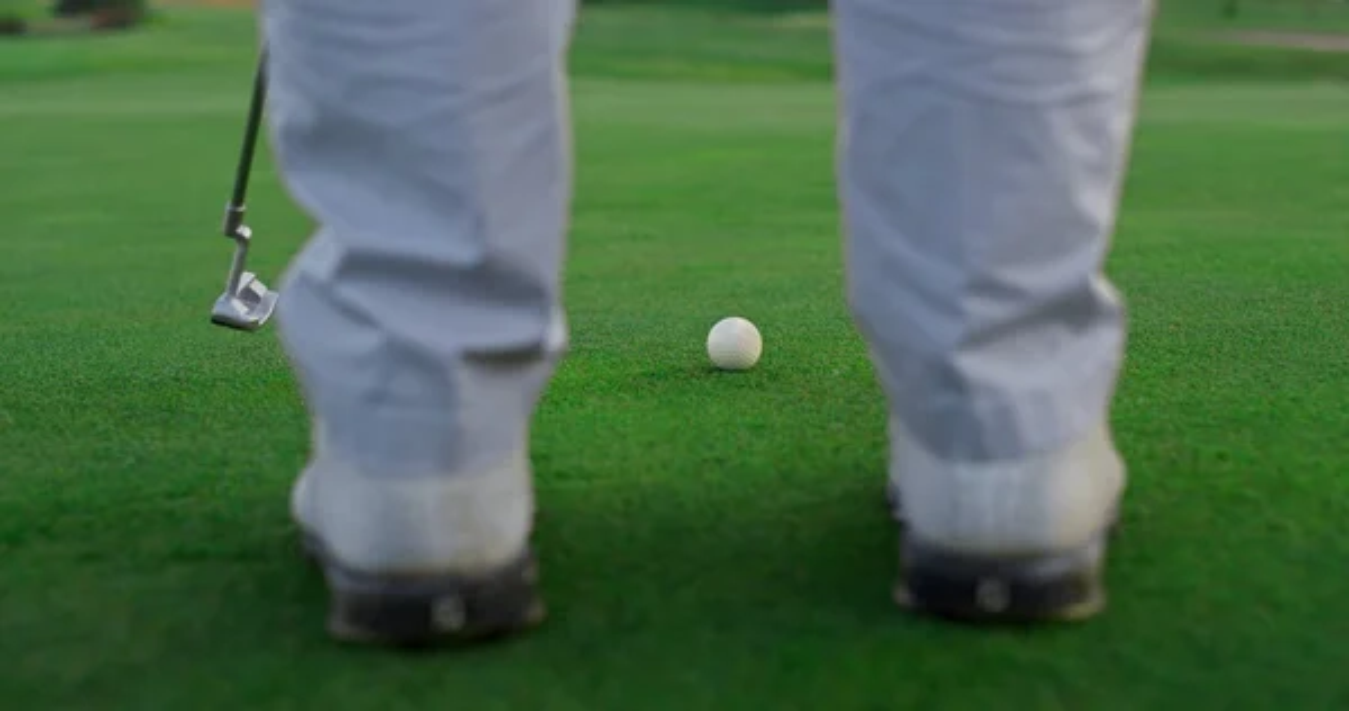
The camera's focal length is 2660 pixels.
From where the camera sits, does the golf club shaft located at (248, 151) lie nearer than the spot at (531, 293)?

No

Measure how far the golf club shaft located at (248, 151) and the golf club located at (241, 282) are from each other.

0.17 m

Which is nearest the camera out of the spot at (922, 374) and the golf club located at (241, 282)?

The spot at (922, 374)

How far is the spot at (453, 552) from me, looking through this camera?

1.54 m

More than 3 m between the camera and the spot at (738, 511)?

No

